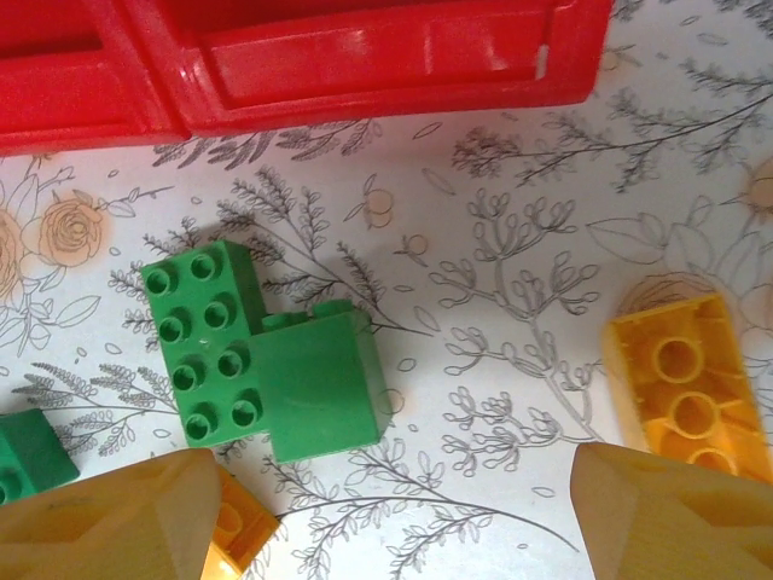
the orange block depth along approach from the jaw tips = 4.0 centimeters
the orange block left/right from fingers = right 8.4 centimeters
